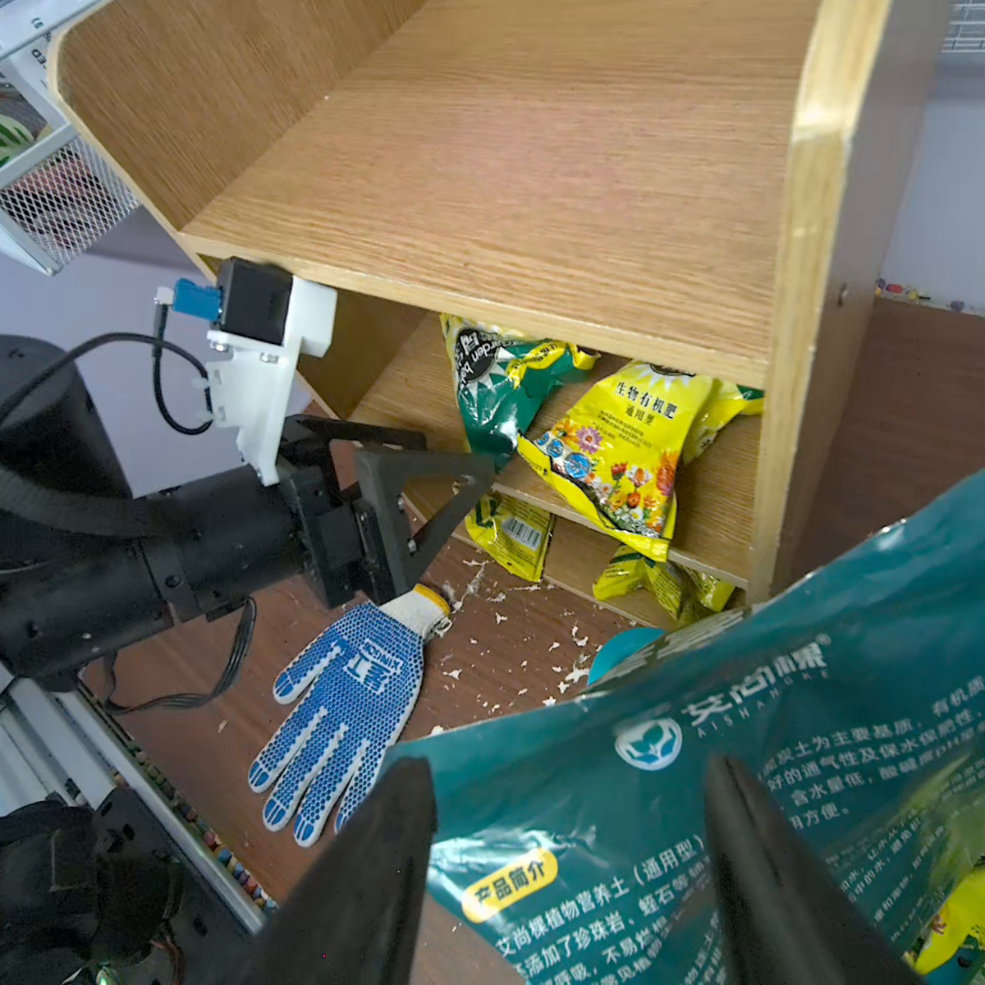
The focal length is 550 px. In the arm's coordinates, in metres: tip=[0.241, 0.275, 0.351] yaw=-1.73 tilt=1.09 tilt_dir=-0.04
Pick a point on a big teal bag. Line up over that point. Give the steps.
Big teal bag: pixel (553, 887)
Where the gripper would land: (609, 827)
Gap right in the image ≈ -0.017 m
Gap up in the image ≈ -0.012 m
Image right, in the arm's axes = (cos(yaw), sin(yaw)) = (cos(-1.73), sin(-1.73)) = (-0.159, -0.987)
Image up, in the arm's axes = (-sin(yaw), cos(yaw)) = (0.987, -0.159)
Move = gap right × image right + gap up × image up = -0.017 × (-0.159, -0.987) + (-0.012) × (0.987, -0.159) = (-0.009, 0.019) m
Target = tip + move = (0.241, 0.275) + (-0.009, 0.019) = (0.232, 0.294) m
Length of the move = √((-0.009)² + 0.019²) = 0.021 m
Lined up before the move (within 0.02 m)? 0.021 ≥ 0.02, so no
